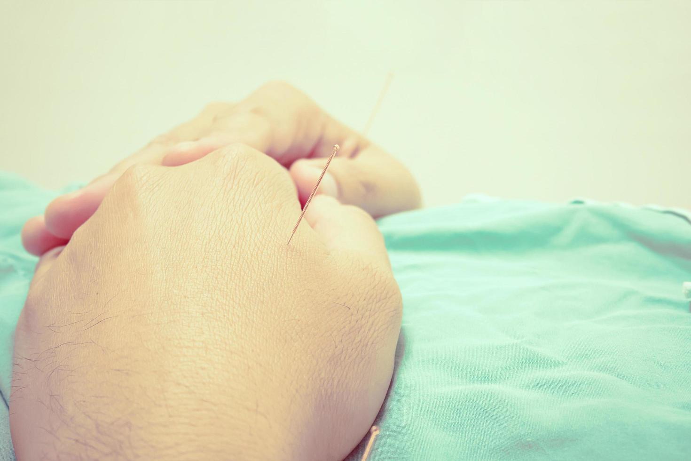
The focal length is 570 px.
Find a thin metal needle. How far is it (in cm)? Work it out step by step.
Position in the image: (314, 191)
Edges: (286, 244), (337, 144)
Size in the image = √((337 - 286)² + (244 - 144)²) = 112 px
True size ≈ 2.6 cm
Distance = focal length · true size / size in the image = 570 · 2.6 / 112 = 13.2 cm
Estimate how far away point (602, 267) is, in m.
0.192
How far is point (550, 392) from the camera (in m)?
0.130
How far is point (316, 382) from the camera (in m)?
0.117
